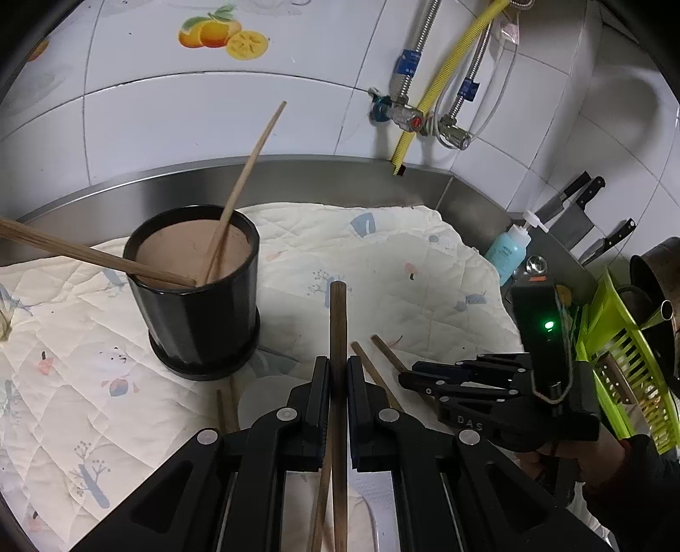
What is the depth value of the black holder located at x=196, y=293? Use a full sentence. From where the picture was taken, the black holder located at x=196, y=293 is about 13.3 centimetres away.
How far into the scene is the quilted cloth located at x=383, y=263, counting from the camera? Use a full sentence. The photo places the quilted cloth located at x=383, y=263 at a depth of 37.3 centimetres.
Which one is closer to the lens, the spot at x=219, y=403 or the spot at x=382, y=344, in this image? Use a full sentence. Of the spot at x=219, y=403 and the spot at x=382, y=344, nearest the camera position is the spot at x=219, y=403.
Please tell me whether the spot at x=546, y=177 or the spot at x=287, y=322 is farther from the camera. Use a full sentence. Of the spot at x=546, y=177 and the spot at x=287, y=322, the more remote from the camera is the spot at x=546, y=177.
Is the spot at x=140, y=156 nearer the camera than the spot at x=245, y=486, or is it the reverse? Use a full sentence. Of the spot at x=140, y=156 and the spot at x=245, y=486, nearest the camera position is the spot at x=245, y=486.
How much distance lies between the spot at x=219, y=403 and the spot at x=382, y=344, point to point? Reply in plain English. Straight-line distance, the spot at x=219, y=403 to the spot at x=382, y=344: 17.4 centimetres.
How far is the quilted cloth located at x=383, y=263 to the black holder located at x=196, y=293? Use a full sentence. The quilted cloth located at x=383, y=263 and the black holder located at x=196, y=293 sit about 28.3 centimetres from each other.
